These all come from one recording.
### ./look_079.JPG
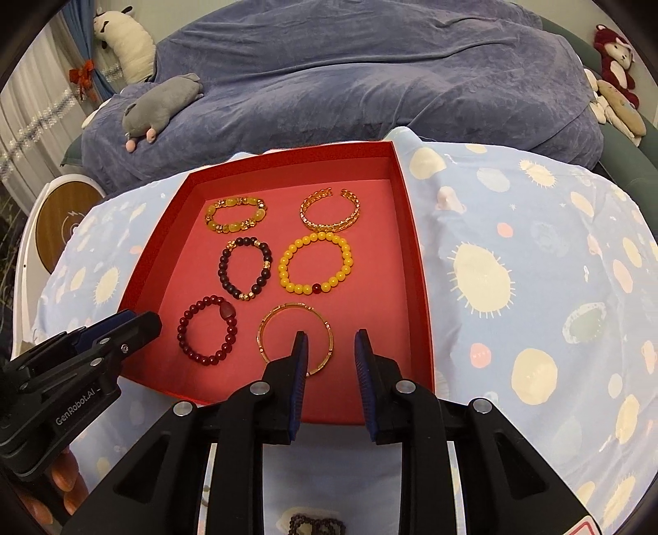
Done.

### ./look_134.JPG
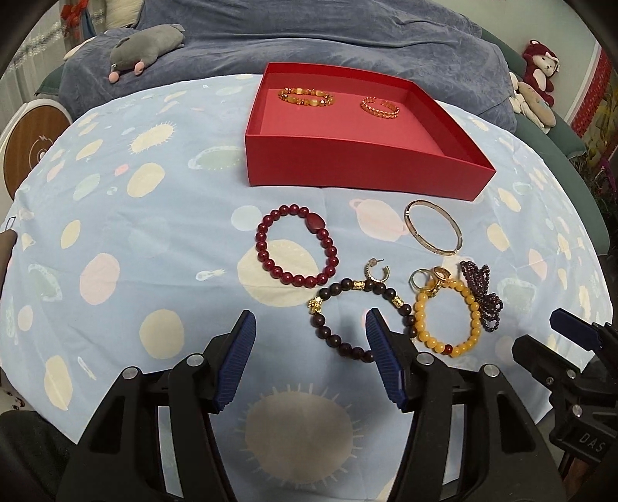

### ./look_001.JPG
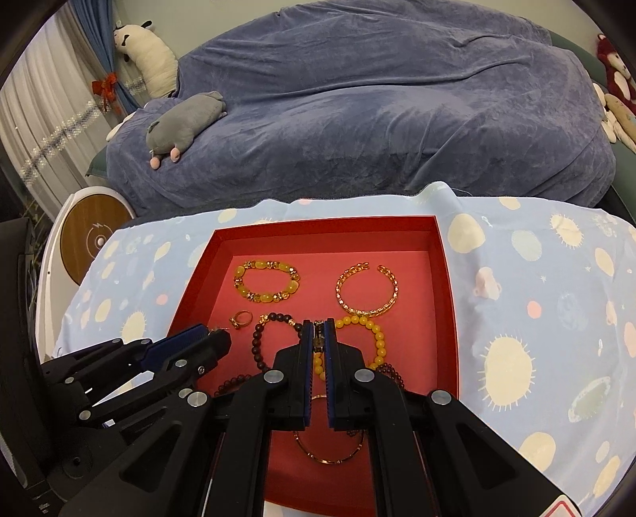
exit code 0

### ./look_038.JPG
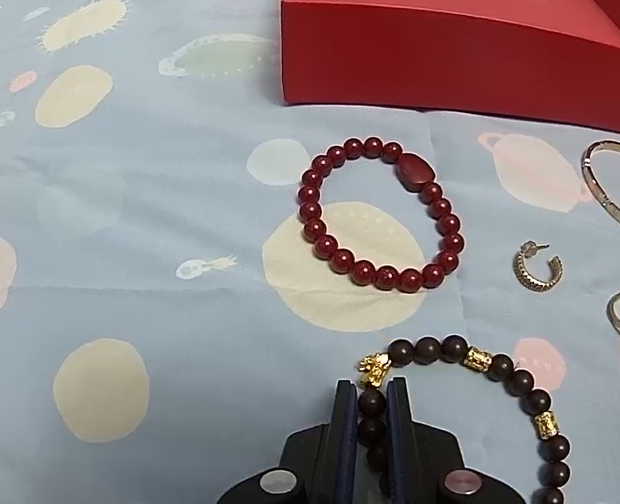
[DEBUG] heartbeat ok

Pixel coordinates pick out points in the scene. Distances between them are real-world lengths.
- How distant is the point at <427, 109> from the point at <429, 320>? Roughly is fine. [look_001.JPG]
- about 0.68 m
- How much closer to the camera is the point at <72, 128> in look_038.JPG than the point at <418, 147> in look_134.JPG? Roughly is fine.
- 0.07 m
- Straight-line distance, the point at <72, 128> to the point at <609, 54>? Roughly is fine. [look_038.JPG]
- about 0.24 m
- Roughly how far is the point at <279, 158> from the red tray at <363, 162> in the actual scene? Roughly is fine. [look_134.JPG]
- about 0.07 m
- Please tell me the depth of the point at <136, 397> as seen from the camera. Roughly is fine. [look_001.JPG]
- about 0.07 m
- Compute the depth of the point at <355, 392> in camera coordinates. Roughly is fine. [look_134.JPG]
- about 0.12 m
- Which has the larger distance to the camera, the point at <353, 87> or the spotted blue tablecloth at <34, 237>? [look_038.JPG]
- the point at <353, 87>
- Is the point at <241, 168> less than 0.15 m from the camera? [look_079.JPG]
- no
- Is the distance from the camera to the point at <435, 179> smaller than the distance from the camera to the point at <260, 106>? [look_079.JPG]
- yes
